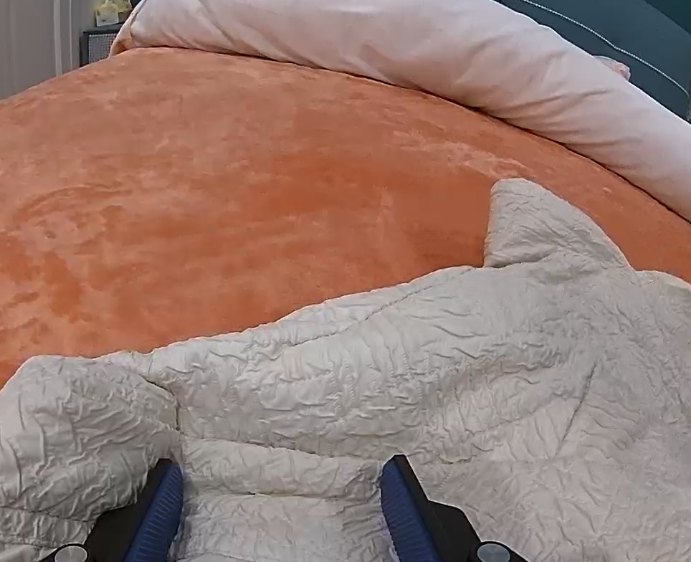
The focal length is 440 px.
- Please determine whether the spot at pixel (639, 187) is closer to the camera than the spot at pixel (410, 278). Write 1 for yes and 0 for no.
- 0
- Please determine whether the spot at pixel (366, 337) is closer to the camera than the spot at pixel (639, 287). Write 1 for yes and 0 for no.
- 1
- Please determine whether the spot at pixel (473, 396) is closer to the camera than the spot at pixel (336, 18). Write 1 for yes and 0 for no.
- 1
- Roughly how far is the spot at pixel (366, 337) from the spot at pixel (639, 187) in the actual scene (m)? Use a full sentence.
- The direct distance between the spot at pixel (366, 337) and the spot at pixel (639, 187) works out to 0.744 m.
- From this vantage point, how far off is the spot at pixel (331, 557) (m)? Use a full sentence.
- Measured from the camera, the spot at pixel (331, 557) is 0.090 m away.
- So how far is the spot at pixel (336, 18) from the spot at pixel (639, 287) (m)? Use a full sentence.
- The spot at pixel (336, 18) and the spot at pixel (639, 287) are 0.615 m apart.
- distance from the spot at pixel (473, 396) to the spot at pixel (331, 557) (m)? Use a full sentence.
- The distance separating the spot at pixel (473, 396) and the spot at pixel (331, 557) is roughly 0.066 m.
